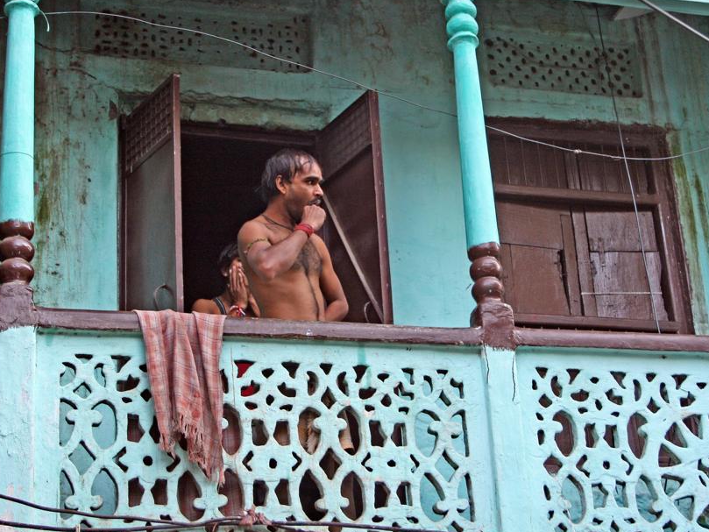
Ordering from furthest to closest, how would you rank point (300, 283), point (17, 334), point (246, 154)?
point (246, 154) > point (300, 283) > point (17, 334)

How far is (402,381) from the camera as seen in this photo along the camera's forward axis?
269 inches

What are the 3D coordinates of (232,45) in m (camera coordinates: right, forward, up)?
(-0.68, 8.80, 1.23)

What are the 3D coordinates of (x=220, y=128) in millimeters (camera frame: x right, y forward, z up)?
(-734, 8667, 753)

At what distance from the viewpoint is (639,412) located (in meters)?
6.99

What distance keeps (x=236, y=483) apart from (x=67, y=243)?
7.05 feet

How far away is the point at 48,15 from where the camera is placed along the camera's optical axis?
8593 millimetres

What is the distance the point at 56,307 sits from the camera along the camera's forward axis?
312 inches

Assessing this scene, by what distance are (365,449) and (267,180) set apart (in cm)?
179

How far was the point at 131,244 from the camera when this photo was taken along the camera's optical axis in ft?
26.3

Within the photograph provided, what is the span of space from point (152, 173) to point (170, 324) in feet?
4.79

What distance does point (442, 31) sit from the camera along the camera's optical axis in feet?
30.2

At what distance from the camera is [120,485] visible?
6293 mm

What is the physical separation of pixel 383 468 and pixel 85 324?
54.2 inches

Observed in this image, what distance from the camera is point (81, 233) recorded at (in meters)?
8.18

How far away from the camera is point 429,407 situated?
681cm

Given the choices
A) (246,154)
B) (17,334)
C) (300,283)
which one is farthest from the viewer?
(246,154)

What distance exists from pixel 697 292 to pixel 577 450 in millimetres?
2370

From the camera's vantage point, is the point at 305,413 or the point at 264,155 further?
the point at 264,155

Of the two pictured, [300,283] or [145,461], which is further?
[300,283]

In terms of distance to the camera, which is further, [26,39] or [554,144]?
[554,144]

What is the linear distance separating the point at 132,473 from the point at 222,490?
1.34 ft

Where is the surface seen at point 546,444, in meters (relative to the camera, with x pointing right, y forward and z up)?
(0.83, 6.84, -0.77)
